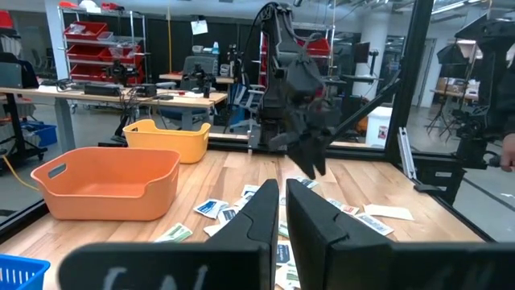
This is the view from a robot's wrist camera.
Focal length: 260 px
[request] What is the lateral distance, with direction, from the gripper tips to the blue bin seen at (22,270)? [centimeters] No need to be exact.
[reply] 24 centimeters to the left.
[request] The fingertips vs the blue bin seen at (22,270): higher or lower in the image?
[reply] Higher.
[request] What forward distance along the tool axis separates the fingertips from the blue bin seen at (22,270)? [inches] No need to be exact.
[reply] Approx. 4 inches.
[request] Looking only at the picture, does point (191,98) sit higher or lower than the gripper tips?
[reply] Higher.
